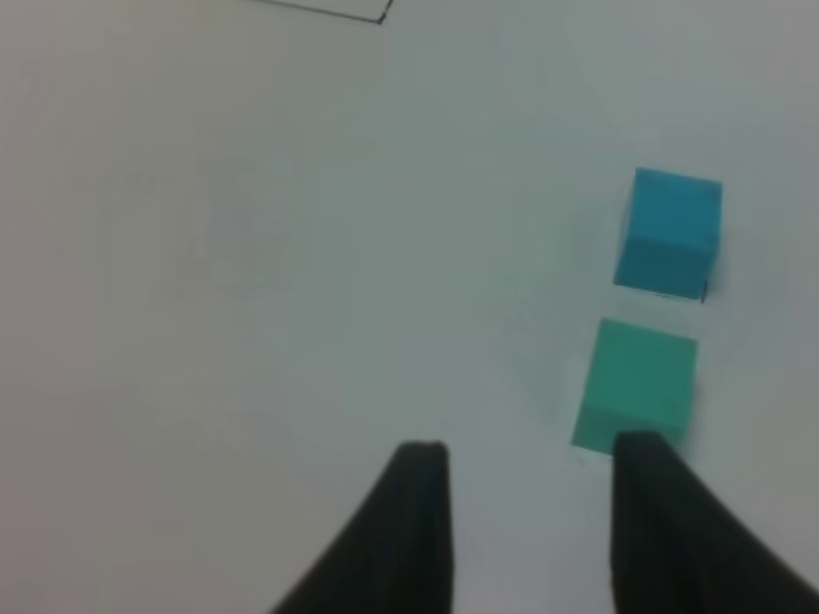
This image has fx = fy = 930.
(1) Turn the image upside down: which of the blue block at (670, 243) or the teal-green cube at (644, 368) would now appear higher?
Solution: the teal-green cube
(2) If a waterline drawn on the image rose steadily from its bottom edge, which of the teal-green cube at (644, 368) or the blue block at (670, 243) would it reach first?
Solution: the teal-green cube
